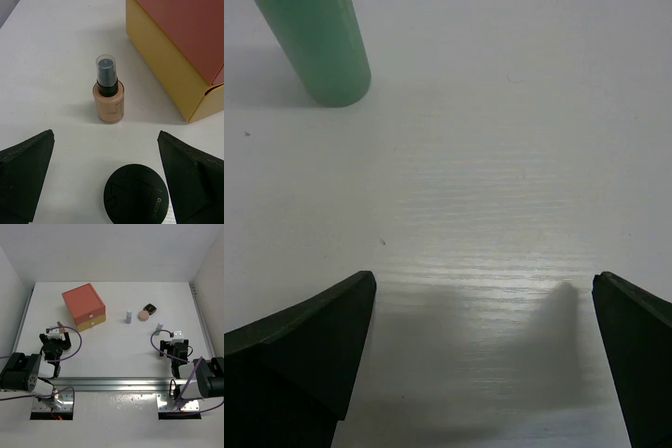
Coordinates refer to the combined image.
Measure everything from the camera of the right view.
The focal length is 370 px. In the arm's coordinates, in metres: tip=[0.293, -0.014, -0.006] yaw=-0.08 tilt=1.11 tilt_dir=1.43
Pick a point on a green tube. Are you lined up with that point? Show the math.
Green tube: at (320, 48)
Going straight down, the gripper lands at: (481, 283)
Error right in the picture ~ -0.064 m
Error up in the picture ~ 0.084 m
Picture right, in the arm's axes = (cos(yaw), sin(yaw)) = (cos(-0.08), sin(-0.08)) = (0.997, -0.080)
Picture up, in the arm's axes = (-sin(yaw), cos(yaw)) = (0.080, 0.997)
Move = error right * picture right + error up * picture up = -0.064 * (0.997, -0.080) + 0.084 * (0.080, 0.997) = (-0.057, 0.089) m
Target = tip + move = (0.293, -0.014) + (-0.057, 0.089) = (0.236, 0.075) m
Length of the move = sqrt((-0.057)**2 + 0.089**2) = 0.106 m
Lined up (within 0.02 m)? 0.106 >= 0.02, so no
